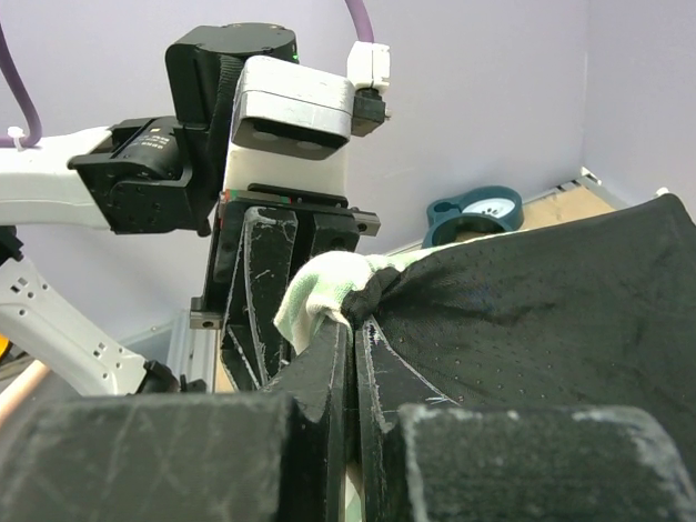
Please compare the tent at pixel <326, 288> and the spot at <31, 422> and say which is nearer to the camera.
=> the spot at <31, 422>
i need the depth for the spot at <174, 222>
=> 0.287 metres
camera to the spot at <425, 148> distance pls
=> 0.747 metres
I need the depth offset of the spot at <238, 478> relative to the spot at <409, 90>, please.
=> -0.652 metres
